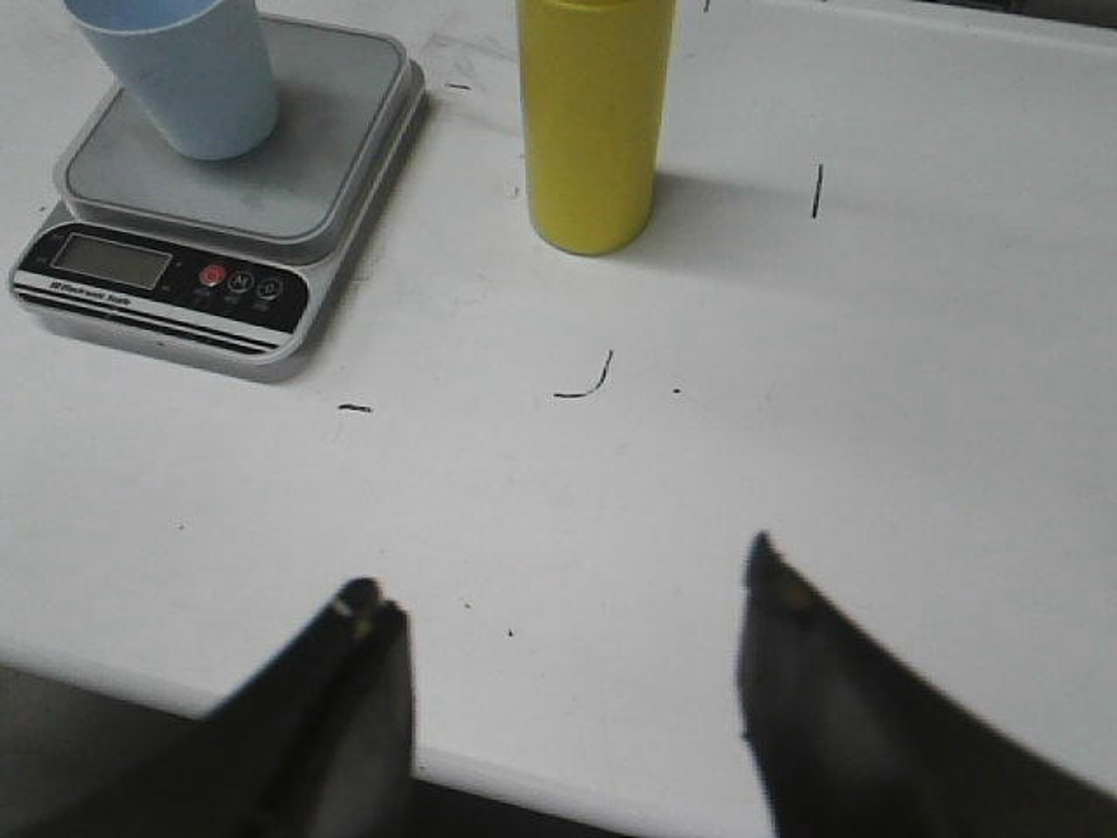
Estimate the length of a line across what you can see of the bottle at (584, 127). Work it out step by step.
True size ≈ 6.0 cm
Endpoints: (524, 127), (658, 127)
Size in the image = 658 − 524 = 134 px
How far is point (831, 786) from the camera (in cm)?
8.2
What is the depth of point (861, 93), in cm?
49.6
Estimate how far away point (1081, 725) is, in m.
0.328
